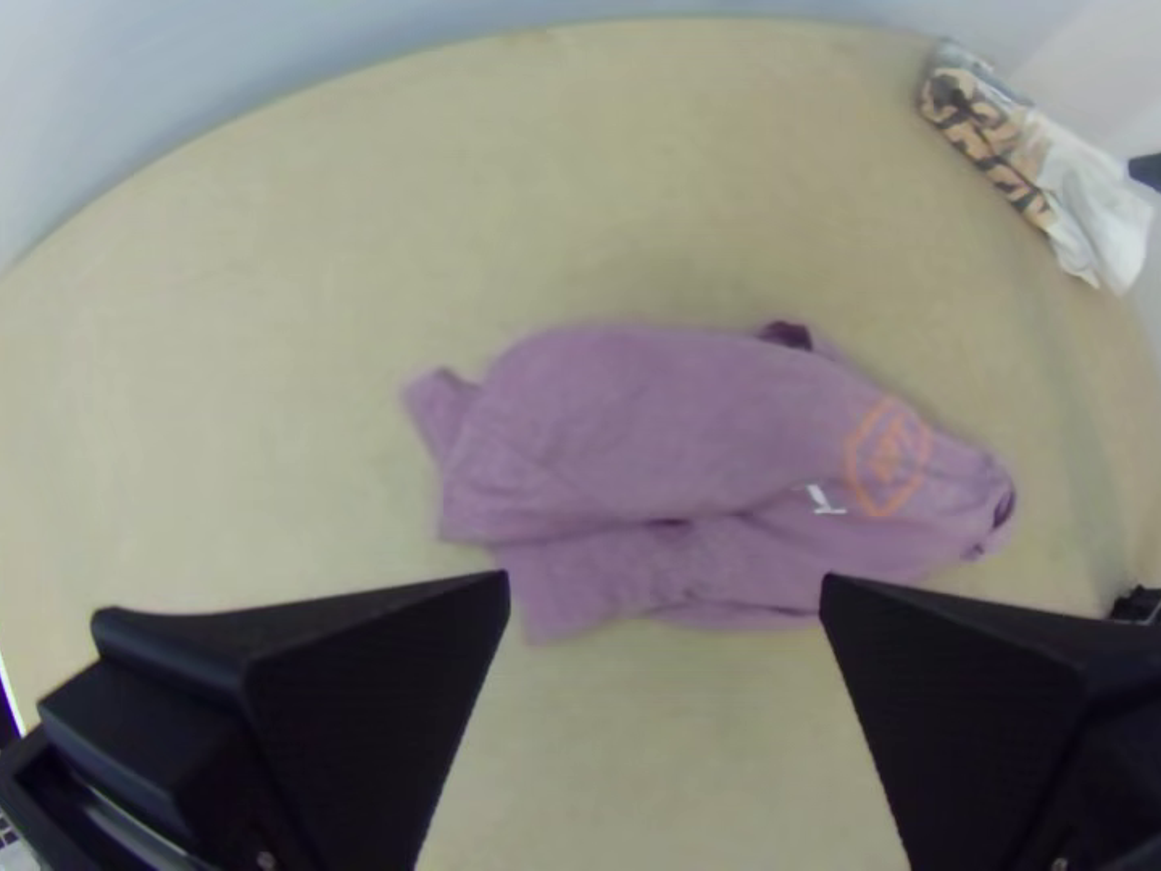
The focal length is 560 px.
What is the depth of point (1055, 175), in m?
0.393
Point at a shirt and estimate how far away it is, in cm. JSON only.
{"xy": [653, 421], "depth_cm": 27.1}
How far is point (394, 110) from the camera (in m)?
0.312
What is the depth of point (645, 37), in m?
0.372
